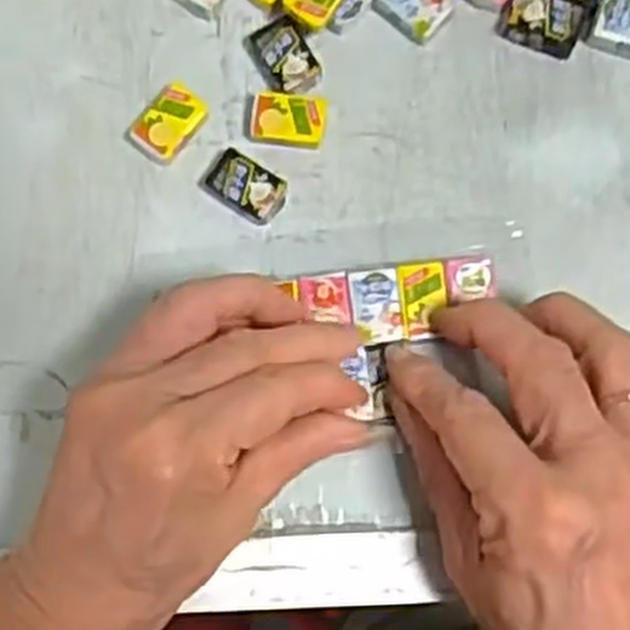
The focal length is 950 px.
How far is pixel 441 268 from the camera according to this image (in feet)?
1.079

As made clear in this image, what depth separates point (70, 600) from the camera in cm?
26.6

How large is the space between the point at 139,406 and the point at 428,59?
0.564 ft

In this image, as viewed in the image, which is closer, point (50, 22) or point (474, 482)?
point (474, 482)

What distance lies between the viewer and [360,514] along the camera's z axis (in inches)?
12.74

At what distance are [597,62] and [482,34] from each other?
4.2 centimetres

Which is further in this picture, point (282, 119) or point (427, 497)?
point (282, 119)

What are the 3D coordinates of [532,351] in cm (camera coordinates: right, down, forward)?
(6.4, 1.1, 28.7)

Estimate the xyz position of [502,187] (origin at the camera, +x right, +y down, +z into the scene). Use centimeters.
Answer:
(6.5, -4.4, 34.4)

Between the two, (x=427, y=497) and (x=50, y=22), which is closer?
(x=427, y=497)

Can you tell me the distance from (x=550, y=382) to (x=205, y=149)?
146mm

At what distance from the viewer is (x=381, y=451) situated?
32.7 cm

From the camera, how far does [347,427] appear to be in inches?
12.08

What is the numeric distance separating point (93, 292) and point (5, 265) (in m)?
0.033

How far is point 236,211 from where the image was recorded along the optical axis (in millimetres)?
339

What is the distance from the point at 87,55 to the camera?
348 millimetres

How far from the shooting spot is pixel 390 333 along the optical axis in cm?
32.4

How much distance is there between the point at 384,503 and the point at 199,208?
122mm

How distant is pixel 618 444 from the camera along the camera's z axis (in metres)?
0.280

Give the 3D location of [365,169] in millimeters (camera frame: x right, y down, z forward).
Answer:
(17, -51, 343)

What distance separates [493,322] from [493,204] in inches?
2.36
